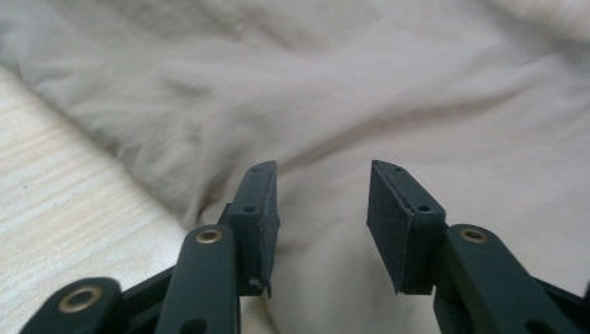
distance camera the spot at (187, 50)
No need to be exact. 163 millimetres
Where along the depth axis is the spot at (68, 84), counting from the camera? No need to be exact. 131 millimetres
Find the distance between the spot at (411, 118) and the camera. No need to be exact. 179 millimetres
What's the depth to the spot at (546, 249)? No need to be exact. 152 millimetres
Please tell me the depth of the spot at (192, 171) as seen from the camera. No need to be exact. 116 millimetres
